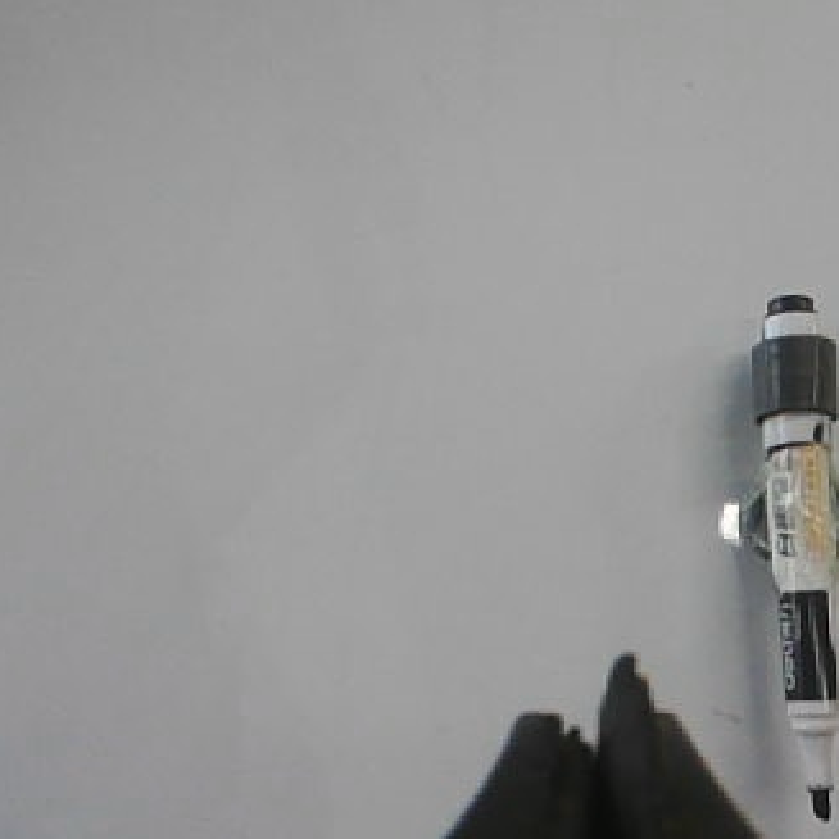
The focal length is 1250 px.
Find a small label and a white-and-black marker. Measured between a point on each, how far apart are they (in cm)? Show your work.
Small label: at (801, 611), depth ≈ 33.1 cm
White-and-black marker: at (801, 532), depth ≈ 33.5 cm
Difference in the image plane ≈ 2.1 cm
Depth difference = 33.5 - 33.1 = 0.4 cm
Distance = sqrt(difference in the image plane^2 + depth difference^2) = sqrt(2.1^2 + 0.4^2) = 2.1 cm
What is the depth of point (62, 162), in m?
0.385
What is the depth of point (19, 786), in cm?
36.4
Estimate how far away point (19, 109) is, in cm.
38.7
